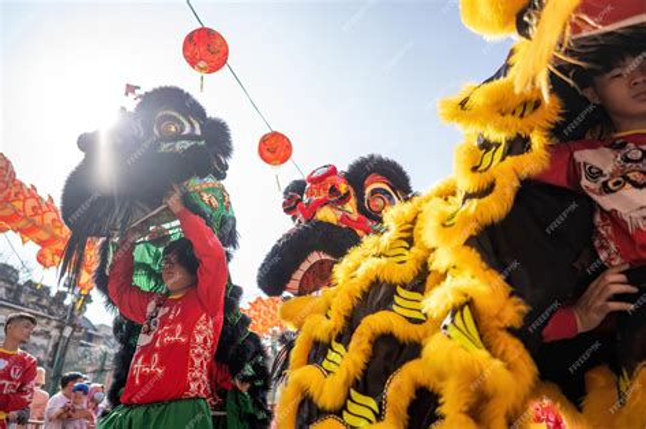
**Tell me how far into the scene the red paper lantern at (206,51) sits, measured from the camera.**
roughly 15.8 feet

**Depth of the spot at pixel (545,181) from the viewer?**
roughly 7.4 feet

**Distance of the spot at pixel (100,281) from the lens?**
roughly 11.2 feet

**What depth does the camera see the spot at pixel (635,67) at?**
roughly 7.4 feet

